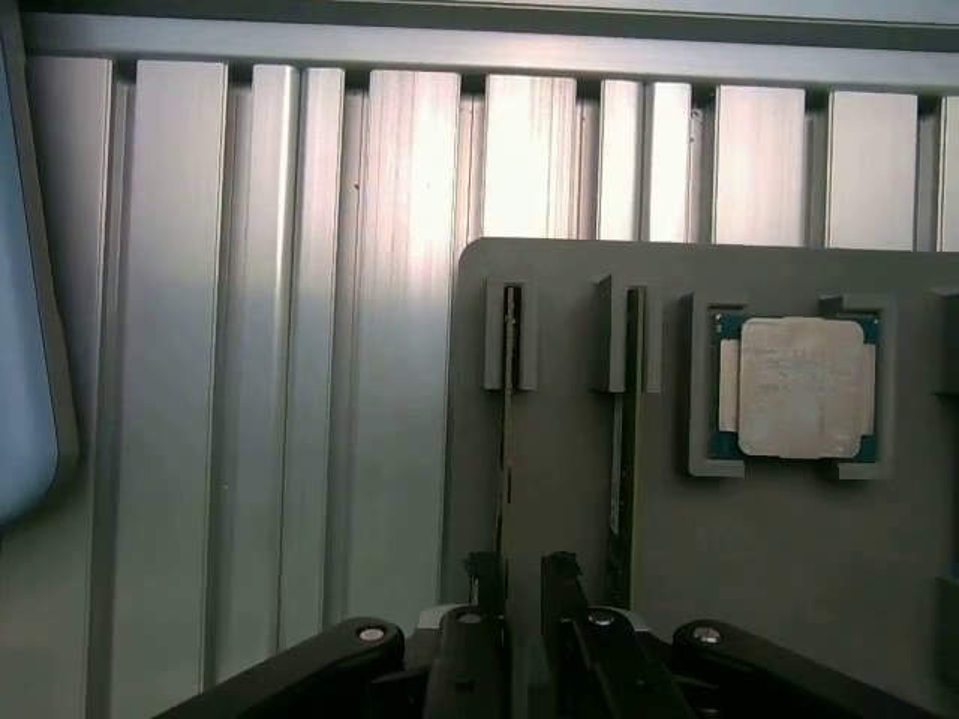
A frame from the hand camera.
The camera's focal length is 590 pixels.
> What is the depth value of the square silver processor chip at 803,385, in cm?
Approximately 18.0 centimeters.
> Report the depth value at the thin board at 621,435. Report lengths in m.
Its depth is about 0.180 meters.
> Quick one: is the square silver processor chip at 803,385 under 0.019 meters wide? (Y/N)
N
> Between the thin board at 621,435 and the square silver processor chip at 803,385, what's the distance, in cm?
~5.9 centimeters
